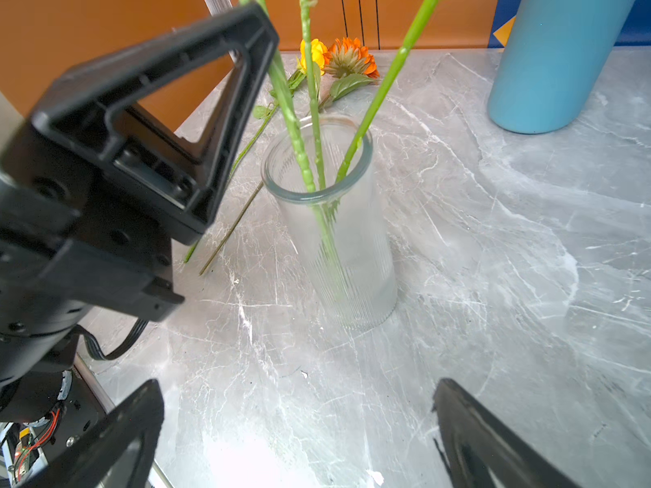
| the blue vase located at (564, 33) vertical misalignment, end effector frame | 13.2 cm up |
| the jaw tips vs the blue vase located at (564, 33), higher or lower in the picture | lower |
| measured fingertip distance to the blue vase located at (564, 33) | 38.8 cm |
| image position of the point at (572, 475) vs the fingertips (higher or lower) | lower |
